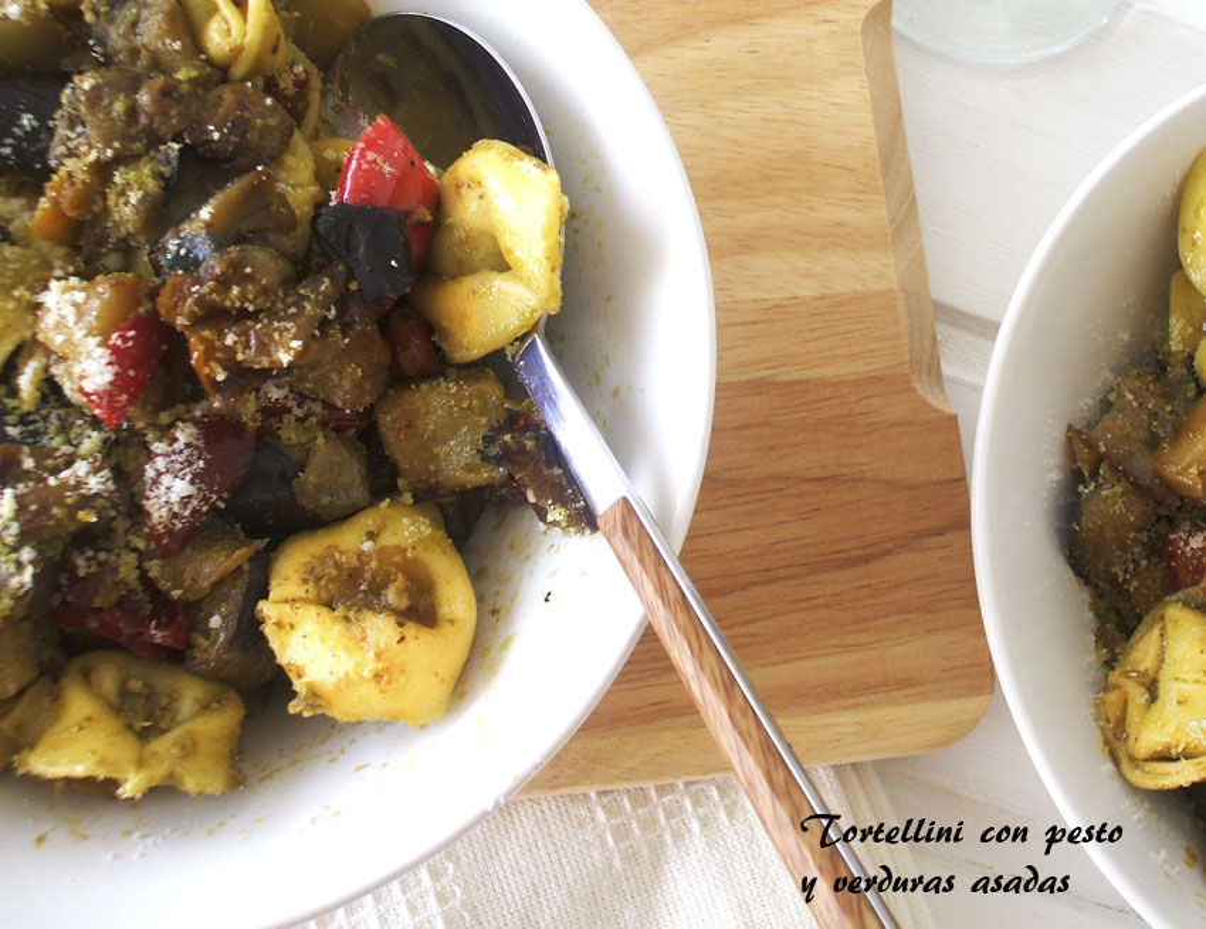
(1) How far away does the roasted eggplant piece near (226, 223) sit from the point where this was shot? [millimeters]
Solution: Roughly 278 millimeters.
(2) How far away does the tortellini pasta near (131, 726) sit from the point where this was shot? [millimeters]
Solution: Roughly 286 millimeters.
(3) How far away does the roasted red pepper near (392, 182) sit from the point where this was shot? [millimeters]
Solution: Roughly 286 millimeters.
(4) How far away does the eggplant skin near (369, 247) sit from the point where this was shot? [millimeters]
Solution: Roughly 279 millimeters.
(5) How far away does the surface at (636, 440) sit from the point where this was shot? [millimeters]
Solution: Roughly 288 millimeters.
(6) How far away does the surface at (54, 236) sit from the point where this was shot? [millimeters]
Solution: Roughly 287 millimeters.
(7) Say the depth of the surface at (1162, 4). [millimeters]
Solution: Maybe 374 millimeters.
